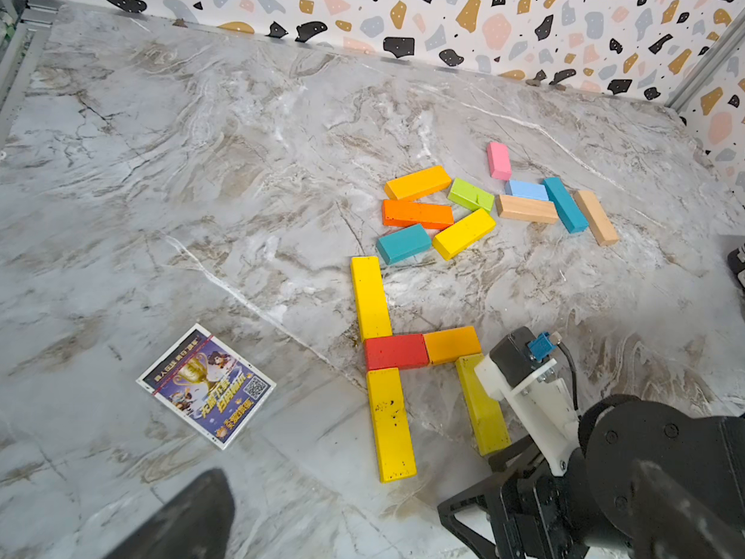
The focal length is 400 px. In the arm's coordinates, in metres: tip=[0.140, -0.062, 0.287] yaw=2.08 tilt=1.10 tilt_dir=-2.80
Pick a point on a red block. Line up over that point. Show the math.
Red block: pixel (402, 350)
Spot straight below the gripper: (318, 538)
Error right in the picture ≈ 0.059 m
Error up in the picture ≈ 0.145 m
Picture right, in the arm's axes = (cos(yaw), sin(yaw)) = (cos(2.08), sin(2.08)) = (-0.487, 0.873)
Picture up, in the arm's axes = (-sin(yaw), cos(yaw)) = (-0.873, -0.487)
Move = error right × picture right + error up × picture up = 0.059 × (-0.487, 0.873) + 0.145 × (-0.873, -0.487) = (-0.155, -0.019) m
Target = tip + move = (0.140, -0.062) + (-0.155, -0.019) = (-0.015, -0.081) m
Length of the move = √((-0.155)² + (-0.019)²) = 0.156 m
Lined up to begin with (within 0.02 m)? 0.156 ≥ 0.02, so no
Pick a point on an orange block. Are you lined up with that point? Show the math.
Orange block: pixel (406, 213)
Spot straight below the gripper: (318, 538)
Error right in the picture ≈ 0.058 m
Error up in the picture ≈ 0.309 m
Picture right, in the arm's axes = (cos(yaw), sin(yaw)) = (cos(2.08), sin(2.08)) = (-0.487, 0.873)
Picture up, in the arm's axes = (-sin(yaw), cos(yaw)) = (-0.873, -0.487)
Move = error right × picture right + error up × picture up = 0.058 × (-0.487, 0.873) + 0.309 × (-0.873, -0.487) = (-0.298, -0.100) m
Target = tip + move = (0.140, -0.062) + (-0.298, -0.100) = (-0.158, -0.162) m
Length of the move = √((-0.298)² + (-0.100)²) = 0.314 m
Lined up (within 0.02 m)? 0.314 ≥ 0.02, so no
